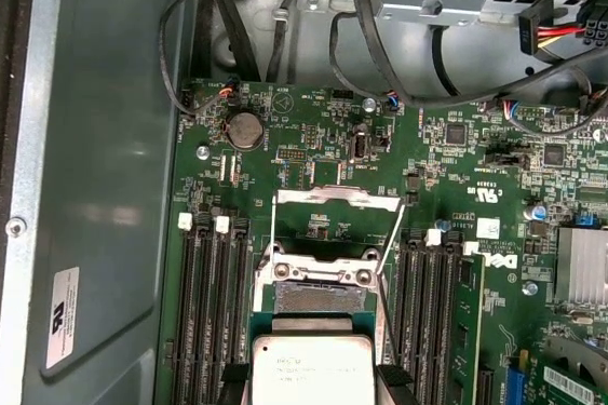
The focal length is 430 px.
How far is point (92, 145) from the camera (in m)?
0.150
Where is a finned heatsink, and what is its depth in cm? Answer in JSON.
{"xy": [592, 265], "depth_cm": 23.4}
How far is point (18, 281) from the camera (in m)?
0.100
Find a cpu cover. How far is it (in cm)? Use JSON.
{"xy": [337, 194], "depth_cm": 24.3}
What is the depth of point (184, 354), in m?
0.244
